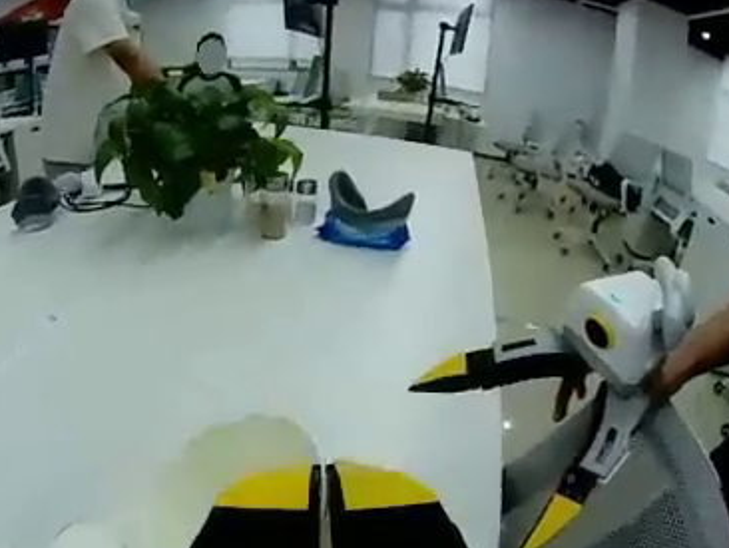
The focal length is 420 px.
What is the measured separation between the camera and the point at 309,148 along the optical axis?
1.554m

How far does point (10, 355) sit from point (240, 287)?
365 millimetres

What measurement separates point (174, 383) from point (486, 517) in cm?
36.3

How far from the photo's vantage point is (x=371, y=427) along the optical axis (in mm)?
427

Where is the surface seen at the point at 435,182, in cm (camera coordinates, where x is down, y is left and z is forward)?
(-29.1, -23.0, 131.7)

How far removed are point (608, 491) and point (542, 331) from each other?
16.8cm

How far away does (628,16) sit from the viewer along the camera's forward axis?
11.828 feet

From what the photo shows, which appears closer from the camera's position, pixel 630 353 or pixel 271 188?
pixel 630 353

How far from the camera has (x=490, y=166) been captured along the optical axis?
17.523ft

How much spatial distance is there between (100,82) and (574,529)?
1.551 metres

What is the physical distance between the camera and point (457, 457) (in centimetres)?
40.0

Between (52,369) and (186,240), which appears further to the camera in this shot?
(186,240)

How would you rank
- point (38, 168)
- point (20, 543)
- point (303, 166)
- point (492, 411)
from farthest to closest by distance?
point (38, 168) > point (303, 166) > point (492, 411) > point (20, 543)

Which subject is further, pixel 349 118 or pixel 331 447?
pixel 349 118

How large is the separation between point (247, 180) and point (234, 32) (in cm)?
564.5

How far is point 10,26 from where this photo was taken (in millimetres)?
2202

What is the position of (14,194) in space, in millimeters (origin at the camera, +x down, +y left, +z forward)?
(-571, 2501, 2222)

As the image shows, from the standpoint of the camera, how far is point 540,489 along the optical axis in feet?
1.143

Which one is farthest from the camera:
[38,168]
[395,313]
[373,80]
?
[373,80]

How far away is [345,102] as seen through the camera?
3.881 m

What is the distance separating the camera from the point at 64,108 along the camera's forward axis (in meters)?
1.043

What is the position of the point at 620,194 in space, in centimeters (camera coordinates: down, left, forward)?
(-54.5, -183.9, 256.2)

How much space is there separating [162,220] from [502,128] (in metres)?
5.242
